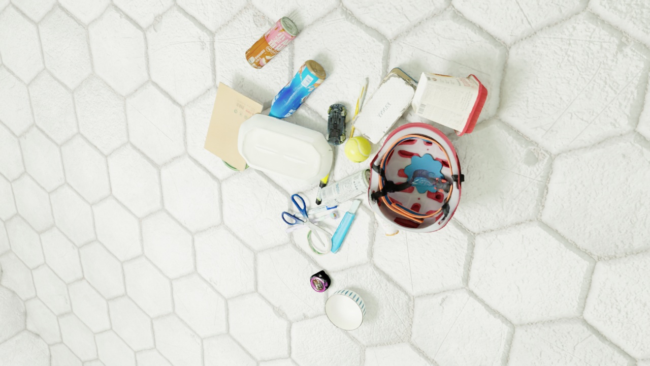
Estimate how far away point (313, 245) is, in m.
1.308
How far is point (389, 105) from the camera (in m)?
1.052
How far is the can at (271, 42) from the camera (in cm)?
117.2
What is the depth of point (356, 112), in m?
1.141
